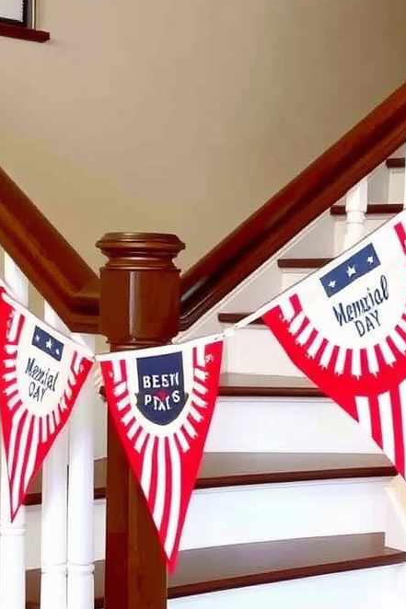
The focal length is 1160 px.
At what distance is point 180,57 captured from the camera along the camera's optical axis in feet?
10.4

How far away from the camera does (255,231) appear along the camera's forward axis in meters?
1.80

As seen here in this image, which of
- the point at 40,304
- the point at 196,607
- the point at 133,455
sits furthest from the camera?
the point at 40,304

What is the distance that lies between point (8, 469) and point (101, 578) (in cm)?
49

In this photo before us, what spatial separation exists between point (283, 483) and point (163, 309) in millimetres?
941

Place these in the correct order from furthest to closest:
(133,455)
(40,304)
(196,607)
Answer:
(40,304) > (196,607) > (133,455)

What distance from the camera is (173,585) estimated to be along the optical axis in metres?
2.00

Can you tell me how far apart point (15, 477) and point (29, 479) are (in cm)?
2

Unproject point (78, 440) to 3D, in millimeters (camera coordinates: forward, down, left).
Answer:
(1726, 203, 186)

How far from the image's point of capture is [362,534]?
2.47 meters

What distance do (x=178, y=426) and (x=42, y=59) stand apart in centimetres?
157

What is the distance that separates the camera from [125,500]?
156 cm

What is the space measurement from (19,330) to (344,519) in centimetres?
103

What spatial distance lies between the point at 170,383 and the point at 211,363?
6cm

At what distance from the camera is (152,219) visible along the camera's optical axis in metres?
3.12

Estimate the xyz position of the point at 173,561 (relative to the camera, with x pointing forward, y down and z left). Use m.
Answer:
(1.53, 0.35, 0.04)

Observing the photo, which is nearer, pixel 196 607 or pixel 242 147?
pixel 196 607

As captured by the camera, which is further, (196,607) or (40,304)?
(40,304)

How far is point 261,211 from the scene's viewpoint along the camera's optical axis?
188 centimetres

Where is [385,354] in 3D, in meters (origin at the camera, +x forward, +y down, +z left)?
(1.60, 0.07, -0.25)

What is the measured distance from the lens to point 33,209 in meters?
1.79

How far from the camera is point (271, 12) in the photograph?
3.36 meters

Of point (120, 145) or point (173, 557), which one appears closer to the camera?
point (173, 557)
